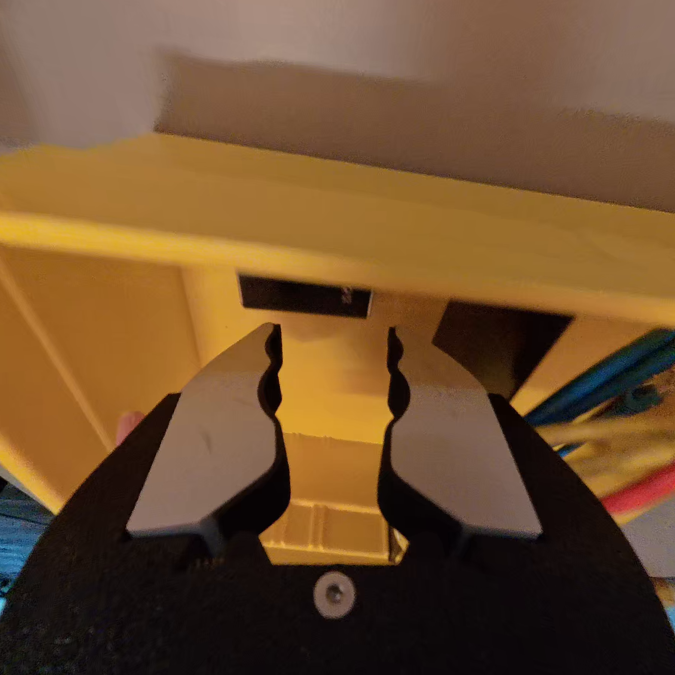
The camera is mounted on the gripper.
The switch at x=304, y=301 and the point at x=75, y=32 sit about 113 millimetres from each other.
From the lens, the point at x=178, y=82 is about 125 millimetres away.
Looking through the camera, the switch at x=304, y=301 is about 151 millimetres away.
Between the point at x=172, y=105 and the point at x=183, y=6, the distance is 28 millimetres.
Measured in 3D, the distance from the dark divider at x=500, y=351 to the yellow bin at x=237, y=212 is 95 millimetres.
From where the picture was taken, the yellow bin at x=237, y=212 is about 63 millimetres away.
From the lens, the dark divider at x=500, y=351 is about 117 millimetres away.
